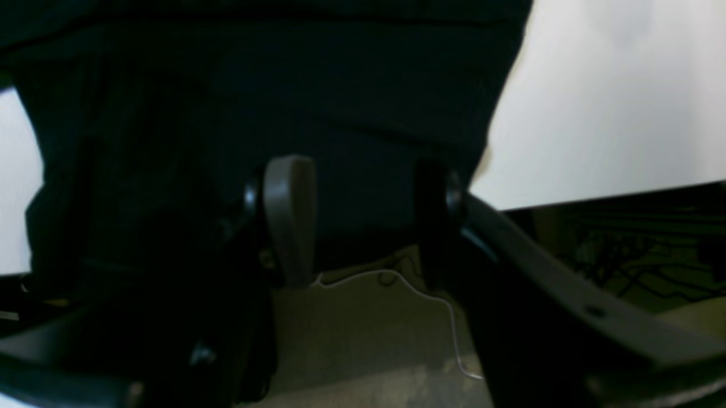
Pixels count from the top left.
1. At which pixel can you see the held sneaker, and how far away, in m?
No held sneaker in view, so I can't say.
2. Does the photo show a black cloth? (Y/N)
Y.
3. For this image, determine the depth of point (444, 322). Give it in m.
0.927 m.
